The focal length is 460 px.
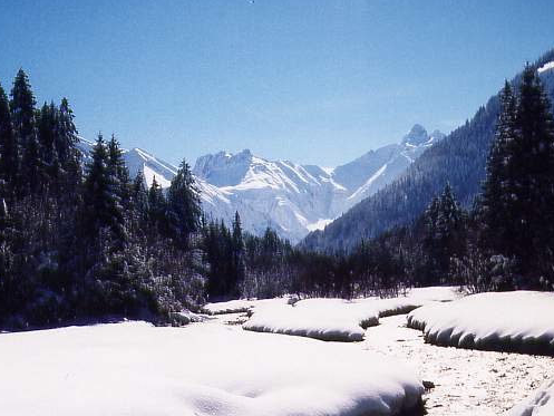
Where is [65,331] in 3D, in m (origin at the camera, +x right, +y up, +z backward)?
(-7.29, -4.29, -15.99)

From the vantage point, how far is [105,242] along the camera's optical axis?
30.8 metres

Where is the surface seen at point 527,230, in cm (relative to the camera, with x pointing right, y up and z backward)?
(1696, -152, -3012)

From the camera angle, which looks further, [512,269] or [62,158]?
[62,158]

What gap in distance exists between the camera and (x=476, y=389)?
11037 millimetres

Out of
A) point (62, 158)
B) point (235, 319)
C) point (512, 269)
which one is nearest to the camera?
point (512, 269)

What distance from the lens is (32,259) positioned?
27689mm

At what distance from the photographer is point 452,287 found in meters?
47.5

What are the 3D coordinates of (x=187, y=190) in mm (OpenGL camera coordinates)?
(-10864, 2125, -56779)

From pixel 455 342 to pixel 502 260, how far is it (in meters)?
16.0

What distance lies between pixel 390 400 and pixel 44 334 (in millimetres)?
11483

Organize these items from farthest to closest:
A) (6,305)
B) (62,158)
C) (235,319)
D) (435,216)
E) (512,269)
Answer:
(435,216), (62,158), (235,319), (512,269), (6,305)

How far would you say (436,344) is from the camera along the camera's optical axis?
1822cm

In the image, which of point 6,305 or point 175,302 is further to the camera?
point 175,302

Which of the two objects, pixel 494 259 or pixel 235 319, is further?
pixel 235 319

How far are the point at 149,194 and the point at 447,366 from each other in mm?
55564

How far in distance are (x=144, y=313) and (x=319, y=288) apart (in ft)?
133

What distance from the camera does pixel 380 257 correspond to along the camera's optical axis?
247 feet

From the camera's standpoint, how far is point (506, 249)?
31235 mm

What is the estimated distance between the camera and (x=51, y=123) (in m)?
50.1

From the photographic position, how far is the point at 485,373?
1271 centimetres

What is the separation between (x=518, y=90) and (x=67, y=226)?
33495 mm

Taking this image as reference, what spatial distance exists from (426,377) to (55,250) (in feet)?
81.5
